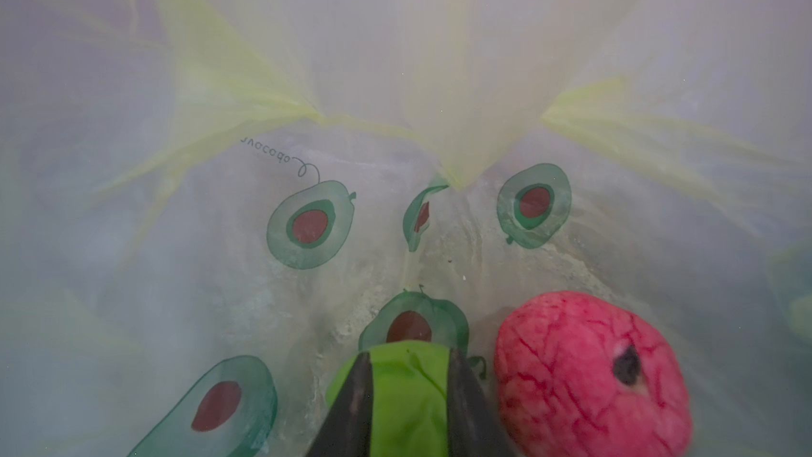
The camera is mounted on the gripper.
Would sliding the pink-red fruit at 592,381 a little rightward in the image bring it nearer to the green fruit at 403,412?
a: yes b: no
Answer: b: no
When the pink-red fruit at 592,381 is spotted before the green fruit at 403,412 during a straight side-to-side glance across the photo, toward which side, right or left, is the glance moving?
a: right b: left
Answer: b: left
